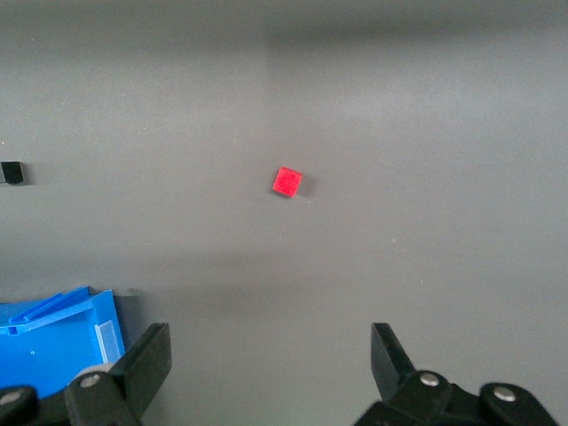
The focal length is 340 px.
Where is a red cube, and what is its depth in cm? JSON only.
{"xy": [287, 181], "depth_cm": 54.7}
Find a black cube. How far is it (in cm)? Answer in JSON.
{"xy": [11, 172], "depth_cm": 58.6}
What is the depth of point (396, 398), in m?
0.094
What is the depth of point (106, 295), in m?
0.593
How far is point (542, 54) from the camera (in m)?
0.499
